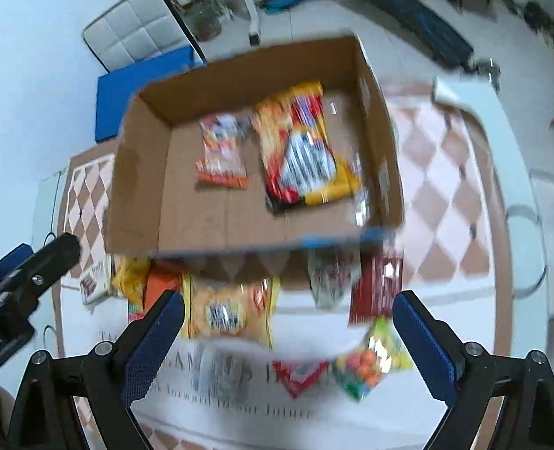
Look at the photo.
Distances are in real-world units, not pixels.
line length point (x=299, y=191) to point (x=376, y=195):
113 millimetres.
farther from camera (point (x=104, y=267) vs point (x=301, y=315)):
Point (x=104, y=267).
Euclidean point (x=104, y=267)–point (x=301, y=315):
389 millimetres.
